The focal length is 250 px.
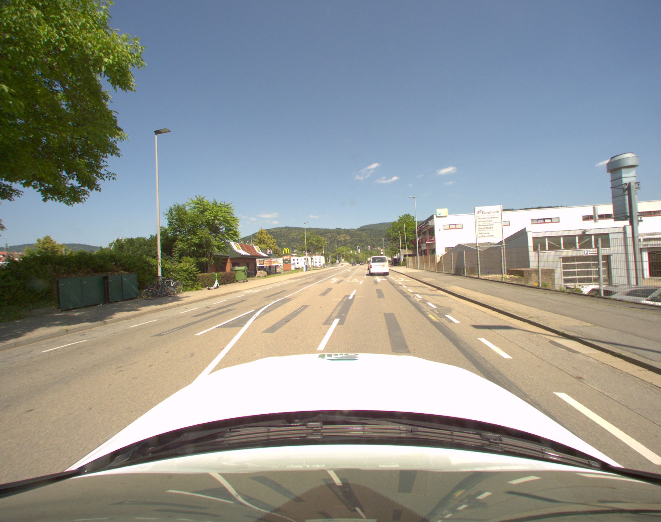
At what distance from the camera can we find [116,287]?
11.4m

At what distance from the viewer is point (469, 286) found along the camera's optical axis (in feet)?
37.2

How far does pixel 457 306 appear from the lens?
7.80 meters

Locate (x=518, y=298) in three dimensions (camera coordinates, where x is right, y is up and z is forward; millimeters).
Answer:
(5713, -1214, 7728)

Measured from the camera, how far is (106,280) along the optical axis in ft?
38.3

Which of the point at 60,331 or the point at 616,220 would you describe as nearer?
the point at 60,331

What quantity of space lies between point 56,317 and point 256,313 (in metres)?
7.04

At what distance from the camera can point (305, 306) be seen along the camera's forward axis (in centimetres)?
856

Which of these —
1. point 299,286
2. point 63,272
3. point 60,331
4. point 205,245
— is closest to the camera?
point 60,331

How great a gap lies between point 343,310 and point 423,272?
16.9 meters

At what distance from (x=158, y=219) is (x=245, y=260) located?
26.7m

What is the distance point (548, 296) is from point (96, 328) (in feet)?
45.1

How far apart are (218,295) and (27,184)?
330 inches

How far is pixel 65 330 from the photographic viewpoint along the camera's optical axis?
6.91 m

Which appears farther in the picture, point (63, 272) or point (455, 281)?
point (455, 281)

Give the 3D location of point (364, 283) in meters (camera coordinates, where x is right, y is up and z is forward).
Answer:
(1.85, -1.54, 15.80)

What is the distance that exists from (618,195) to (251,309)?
25739mm

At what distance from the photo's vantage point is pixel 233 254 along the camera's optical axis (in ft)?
114

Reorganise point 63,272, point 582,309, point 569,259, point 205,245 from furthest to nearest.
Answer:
point 569,259 > point 205,245 > point 63,272 > point 582,309

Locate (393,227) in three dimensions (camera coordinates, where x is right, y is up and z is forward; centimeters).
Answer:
(1283, 699, 5403)

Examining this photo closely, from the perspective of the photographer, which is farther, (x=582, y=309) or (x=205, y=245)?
(x=205, y=245)

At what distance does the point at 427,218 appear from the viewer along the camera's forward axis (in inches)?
1919

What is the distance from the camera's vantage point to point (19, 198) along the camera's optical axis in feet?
33.2
